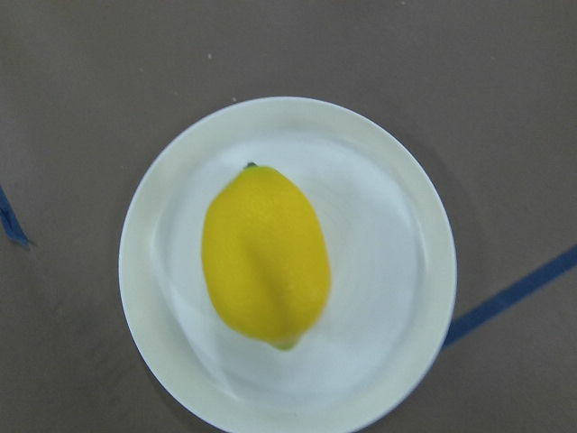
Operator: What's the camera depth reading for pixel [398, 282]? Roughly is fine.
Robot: 237 millimetres
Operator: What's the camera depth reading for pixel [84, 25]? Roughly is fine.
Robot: 275 millimetres
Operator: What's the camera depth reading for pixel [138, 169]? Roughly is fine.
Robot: 260 millimetres
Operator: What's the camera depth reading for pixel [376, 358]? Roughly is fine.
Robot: 234 millimetres
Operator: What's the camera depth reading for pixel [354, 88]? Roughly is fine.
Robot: 259 millimetres
